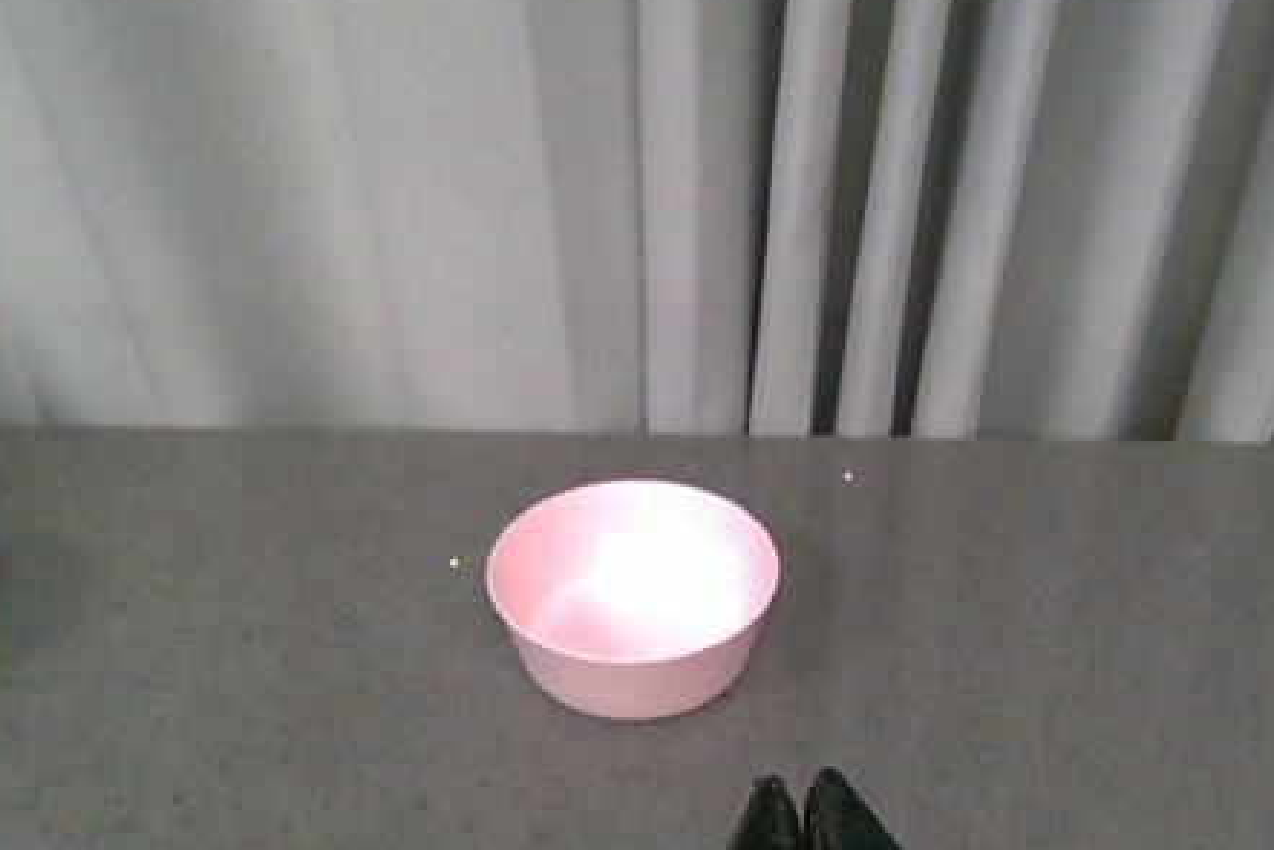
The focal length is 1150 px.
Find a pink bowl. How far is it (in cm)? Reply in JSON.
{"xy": [629, 589], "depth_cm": 53.1}
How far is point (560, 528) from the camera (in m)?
0.520
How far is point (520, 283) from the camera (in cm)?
60.1
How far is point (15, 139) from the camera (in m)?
0.567
